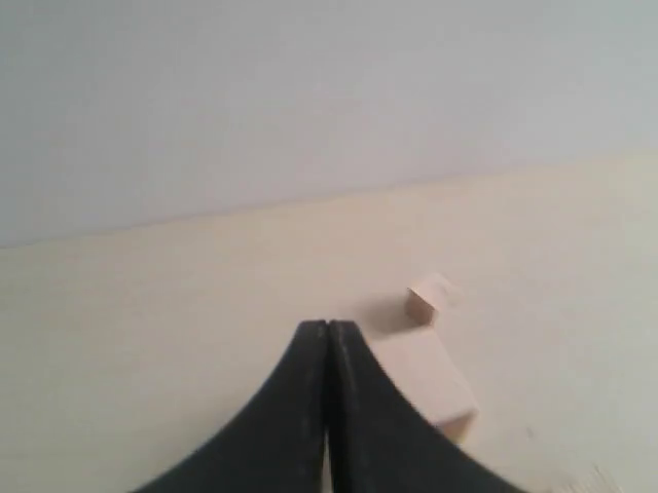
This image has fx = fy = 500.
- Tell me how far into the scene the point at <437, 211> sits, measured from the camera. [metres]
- 0.684 m
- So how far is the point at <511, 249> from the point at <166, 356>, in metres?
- 0.420 m
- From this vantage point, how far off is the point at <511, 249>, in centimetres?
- 63.0 cm
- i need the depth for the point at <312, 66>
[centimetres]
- 56.5 cm
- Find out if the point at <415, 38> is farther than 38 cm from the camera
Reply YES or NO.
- YES
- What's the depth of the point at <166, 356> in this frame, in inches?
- 19.6 in
